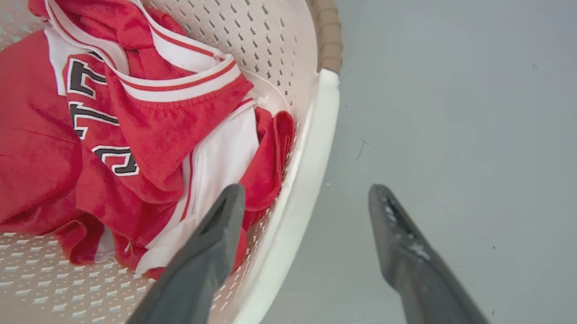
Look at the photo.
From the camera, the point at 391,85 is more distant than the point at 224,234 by 20.7 cm.
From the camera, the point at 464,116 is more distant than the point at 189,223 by 4.5 cm.
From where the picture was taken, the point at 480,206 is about 28.7 cm away.
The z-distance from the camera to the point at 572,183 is 28.3 cm.
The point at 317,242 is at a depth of 28.9 cm.
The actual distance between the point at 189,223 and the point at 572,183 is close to 35.2 cm.
